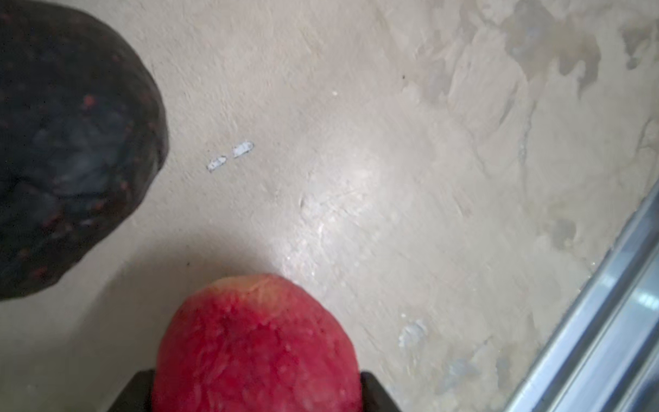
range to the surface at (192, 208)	11 centimetres.
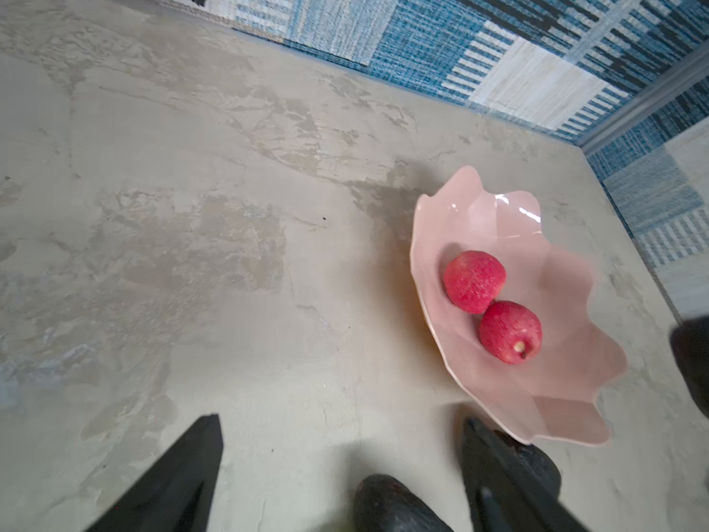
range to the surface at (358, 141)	39 centimetres.
